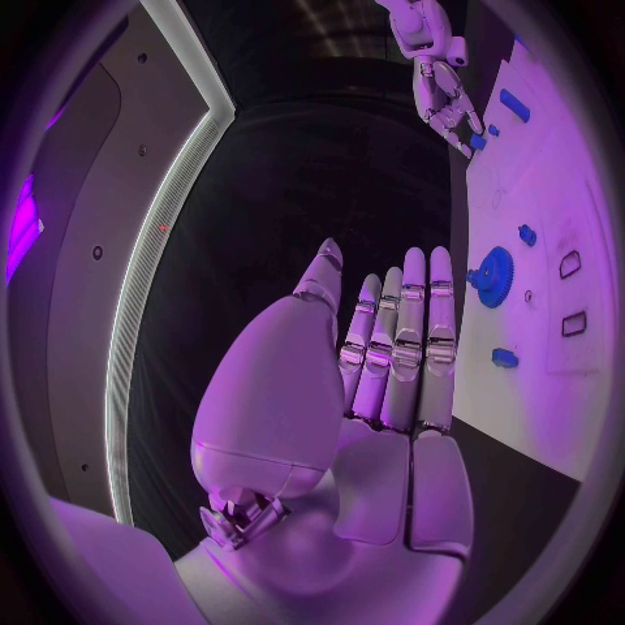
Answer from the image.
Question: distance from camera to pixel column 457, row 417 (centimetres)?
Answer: 16.0 cm

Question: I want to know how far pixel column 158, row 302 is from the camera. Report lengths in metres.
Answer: 0.822 m

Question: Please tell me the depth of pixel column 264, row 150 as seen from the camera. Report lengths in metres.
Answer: 0.873 m

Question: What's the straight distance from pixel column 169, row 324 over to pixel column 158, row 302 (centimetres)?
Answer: 21.7 cm

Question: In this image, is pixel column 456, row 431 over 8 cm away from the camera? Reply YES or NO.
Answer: YES

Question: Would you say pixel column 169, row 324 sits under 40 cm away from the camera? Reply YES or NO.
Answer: NO

